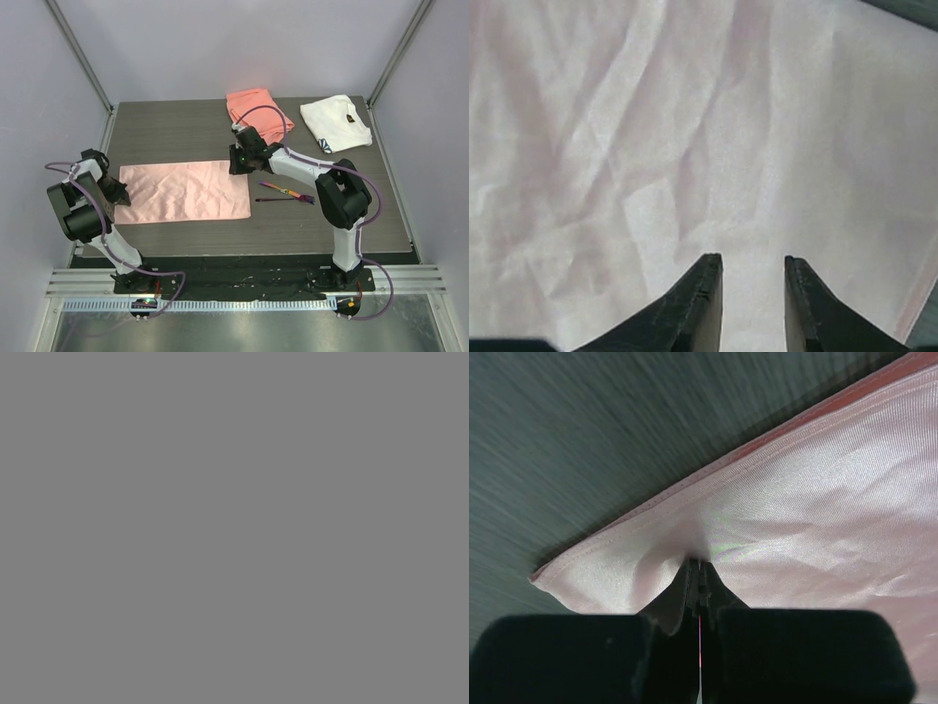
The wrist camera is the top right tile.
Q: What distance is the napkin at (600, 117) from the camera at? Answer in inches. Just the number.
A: 9.1
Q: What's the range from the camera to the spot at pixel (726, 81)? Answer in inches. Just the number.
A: 8.0
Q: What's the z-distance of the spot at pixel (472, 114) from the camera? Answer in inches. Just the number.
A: 10.4
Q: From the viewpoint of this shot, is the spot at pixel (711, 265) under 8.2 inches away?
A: Yes
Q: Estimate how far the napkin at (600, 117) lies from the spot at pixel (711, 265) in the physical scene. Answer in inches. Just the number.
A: 4.6
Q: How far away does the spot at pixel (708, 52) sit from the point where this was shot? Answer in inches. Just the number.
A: 8.0
